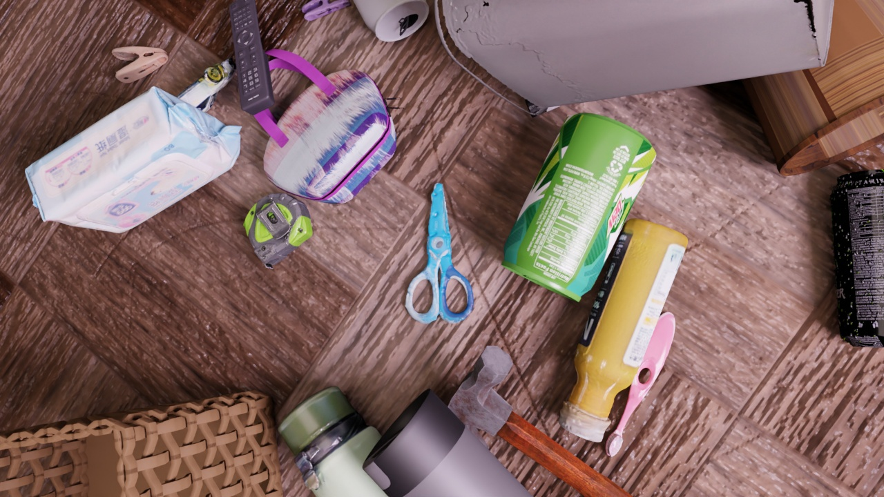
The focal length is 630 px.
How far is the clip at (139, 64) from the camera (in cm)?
69.0
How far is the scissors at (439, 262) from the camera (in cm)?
60.1
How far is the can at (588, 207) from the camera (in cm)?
54.1
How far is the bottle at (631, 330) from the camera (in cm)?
53.6
